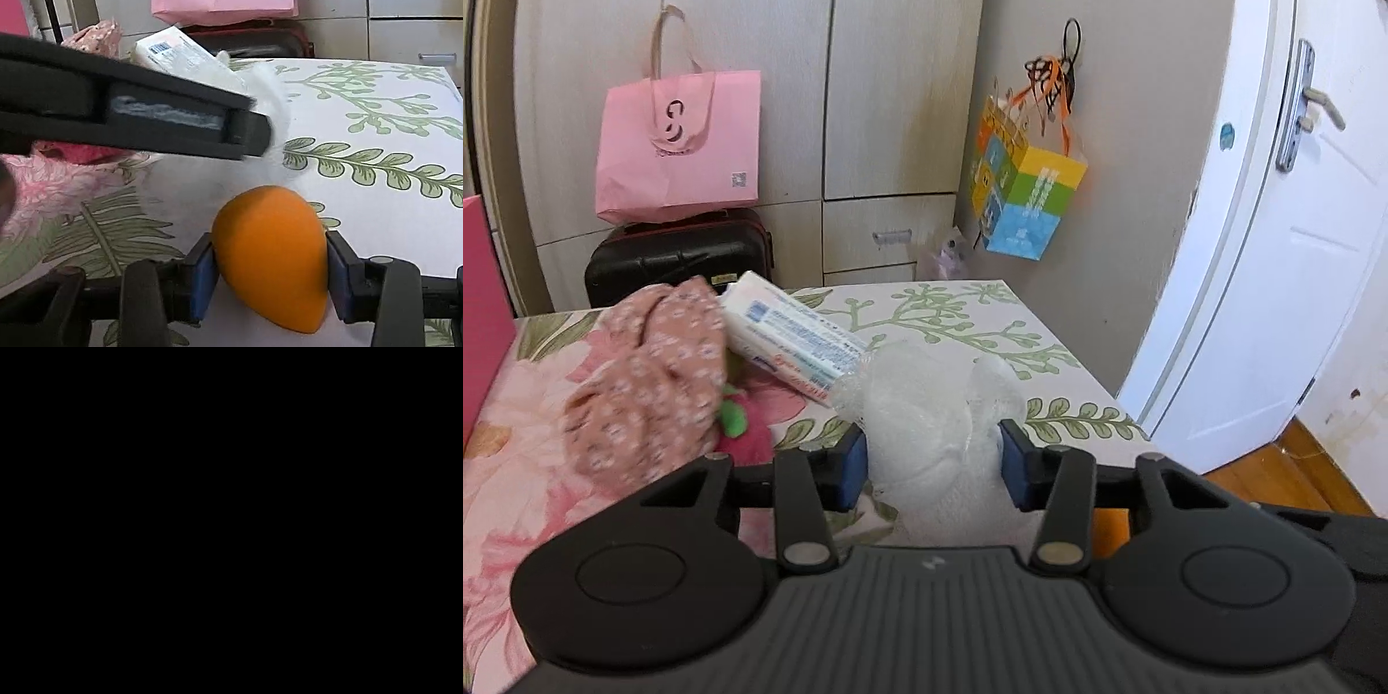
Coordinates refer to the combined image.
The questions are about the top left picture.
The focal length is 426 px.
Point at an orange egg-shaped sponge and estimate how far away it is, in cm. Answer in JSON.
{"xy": [275, 257], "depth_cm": 12.2}
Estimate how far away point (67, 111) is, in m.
0.08
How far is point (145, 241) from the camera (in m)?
0.19
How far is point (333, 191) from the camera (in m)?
0.21
